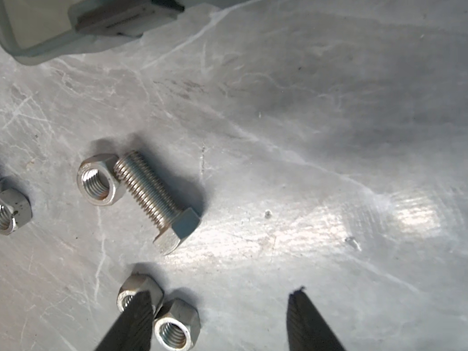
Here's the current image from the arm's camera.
State the lateral offset of the long silver bolt near (177, 220) with respect to the gripper tips. Give it in centimeters. No need to be exact. Count right as positive. -2
Forward distance along the tool axis, fingertips to the long silver bolt near (177, 220) (centimeters)? No need to be exact. 5
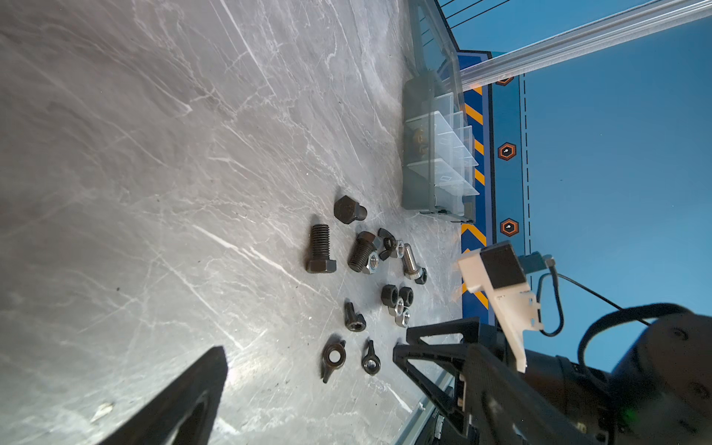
Forward distance along the tool axis, fingertips to the black hex nut near (349, 212) (centimeters)? No need to be exact. 16
